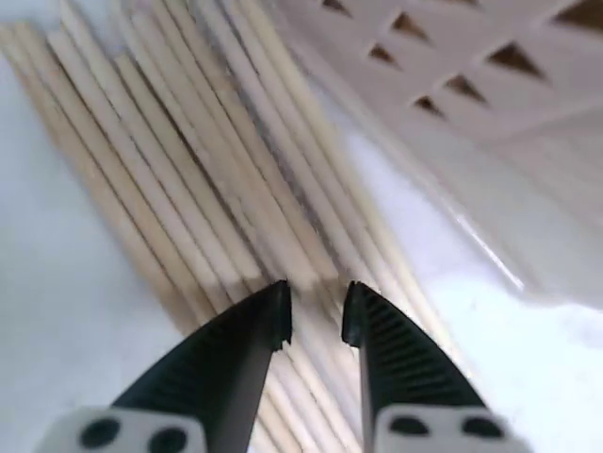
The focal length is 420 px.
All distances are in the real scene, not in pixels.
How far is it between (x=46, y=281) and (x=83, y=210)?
23 millimetres

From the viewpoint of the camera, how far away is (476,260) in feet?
0.460

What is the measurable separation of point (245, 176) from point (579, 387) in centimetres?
13.5

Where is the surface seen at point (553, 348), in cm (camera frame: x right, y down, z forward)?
(8.3, 4.1, 14.5)

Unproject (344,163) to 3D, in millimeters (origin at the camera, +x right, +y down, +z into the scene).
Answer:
(10, -19, 129)

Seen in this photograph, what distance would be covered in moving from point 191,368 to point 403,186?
82 millimetres

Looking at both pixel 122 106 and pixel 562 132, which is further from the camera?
pixel 122 106

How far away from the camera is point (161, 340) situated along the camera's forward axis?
0.128 meters

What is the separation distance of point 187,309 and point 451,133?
0.290 ft

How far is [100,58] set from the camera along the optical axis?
11.9cm

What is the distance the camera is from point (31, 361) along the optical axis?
12.2 cm

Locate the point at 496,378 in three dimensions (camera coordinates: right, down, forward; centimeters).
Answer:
(6.2, 5.1, 14.3)

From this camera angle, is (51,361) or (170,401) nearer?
(170,401)

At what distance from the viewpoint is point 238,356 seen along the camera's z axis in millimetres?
99

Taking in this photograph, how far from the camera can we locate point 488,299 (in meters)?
0.141

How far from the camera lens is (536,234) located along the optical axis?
11.1 centimetres

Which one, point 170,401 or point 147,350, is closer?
point 170,401

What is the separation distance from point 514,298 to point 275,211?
0.279ft

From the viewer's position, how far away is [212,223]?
12.7cm

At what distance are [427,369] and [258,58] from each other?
0.310ft

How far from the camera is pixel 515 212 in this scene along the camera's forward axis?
10.9 centimetres
